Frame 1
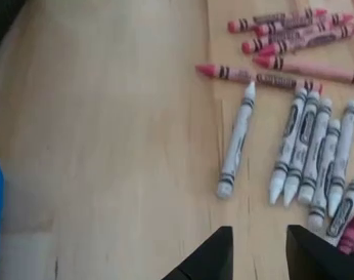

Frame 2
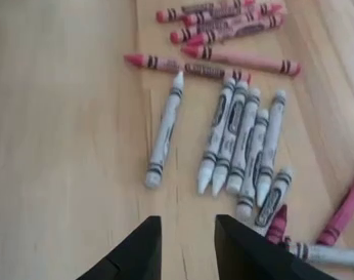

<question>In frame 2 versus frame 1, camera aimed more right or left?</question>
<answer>right</answer>
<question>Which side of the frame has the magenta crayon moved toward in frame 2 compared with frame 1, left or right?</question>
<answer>left</answer>
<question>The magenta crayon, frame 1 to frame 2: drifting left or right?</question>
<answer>left</answer>
